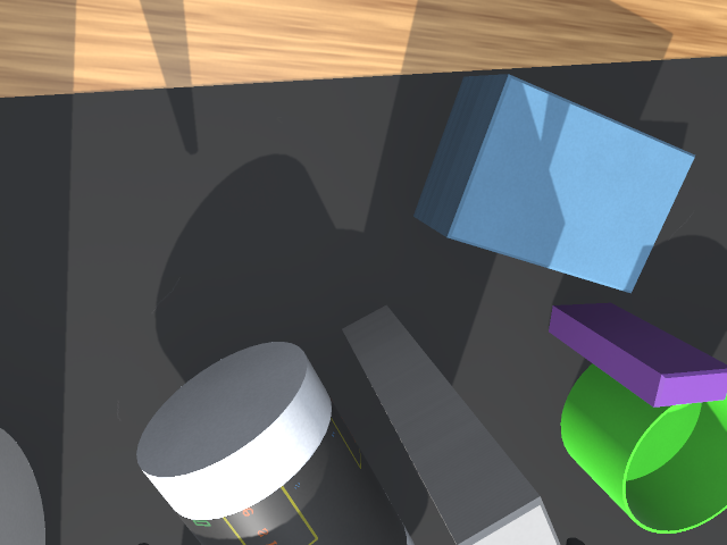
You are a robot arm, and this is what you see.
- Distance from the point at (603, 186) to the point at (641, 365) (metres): 0.051
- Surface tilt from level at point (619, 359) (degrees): 90
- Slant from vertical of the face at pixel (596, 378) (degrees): 0
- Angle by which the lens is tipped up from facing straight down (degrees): 23
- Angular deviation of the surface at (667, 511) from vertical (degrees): 0
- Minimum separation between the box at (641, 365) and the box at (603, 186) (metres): 0.014
